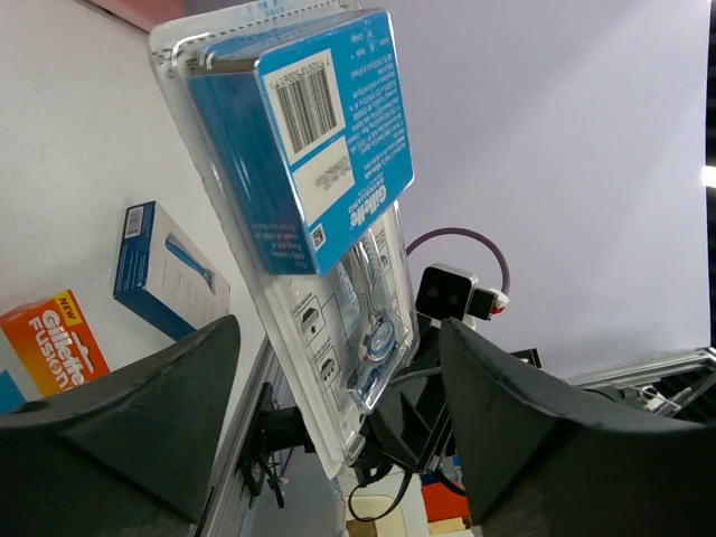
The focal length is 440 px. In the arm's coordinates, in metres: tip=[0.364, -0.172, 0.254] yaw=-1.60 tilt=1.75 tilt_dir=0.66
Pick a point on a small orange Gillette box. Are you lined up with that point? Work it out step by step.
Small orange Gillette box: at (56, 358)
Going straight down, the gripper lands at: (271, 342)
Gap right in the image: about 0.008 m (measured in the arm's xy plane; from this camera angle, the point appears left of the landing spot)
Gap up in the image: about 0.135 m (measured in the arm's xy plane; from this camera angle, the point appears below the landing spot)
Image right, in the arm's axes = (cos(yaw), sin(yaw)) = (cos(-1.60), sin(-1.60)) = (-0.029, -1.000)
Image up, in the arm's axes = (-sin(yaw), cos(yaw)) = (1.000, -0.029)
Move = gap right * image right + gap up * image up = 0.008 * (-0.029, -1.000) + 0.135 * (1.000, -0.029) = (0.135, -0.012) m
Goal = tip + move = (0.364, -0.172) + (0.135, -0.012) = (0.499, -0.184) m
Distance to move = sqrt(0.135^2 + (-0.012)^2) = 0.136 m
Lined up (within 0.02 m)? 0.136 >= 0.02, so no
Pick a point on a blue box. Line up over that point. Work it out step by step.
Blue box: at (299, 101)
Going straight down, the gripper lands at: (271, 342)
Gap right in the image: about -0.069 m (measured in the arm's xy plane; from this camera angle, the point appears right of the landing spot)
Gap up in the image: about -0.018 m (measured in the arm's xy plane; from this camera angle, the point appears above the landing spot)
Image right, in the arm's axes = (cos(yaw), sin(yaw)) = (cos(-1.60), sin(-1.60)) = (-0.029, -1.000)
Image up, in the arm's axes = (-sin(yaw), cos(yaw)) = (1.000, -0.029)
Move = gap right * image right + gap up * image up = -0.069 * (-0.029, -1.000) + (-0.018) * (1.000, -0.029) = (-0.016, 0.070) m
Goal = tip + move = (0.364, -0.172) + (-0.016, 0.070) = (0.348, -0.102) m
Distance to move = sqrt((-0.016)^2 + 0.070^2) = 0.072 m
Lined up to begin with (within 0.02 m)? 0.072 >= 0.02, so no
